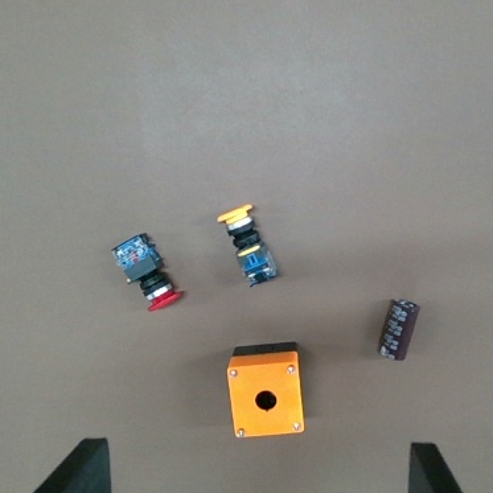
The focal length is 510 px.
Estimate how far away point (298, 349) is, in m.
0.573
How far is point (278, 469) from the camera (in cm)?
60.4
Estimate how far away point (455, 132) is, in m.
0.526
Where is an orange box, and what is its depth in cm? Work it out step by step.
Location: (263, 372)
Edges: (261, 345), (269, 434)
Size in the image = sqrt((269 - 261)^2 + (434 - 345)^2) = 89 px
True size ≈ 9.2 cm
Distance from the camera = focal length * true size / size in the image = 510 * 9.2 / 89 = 52.7 cm
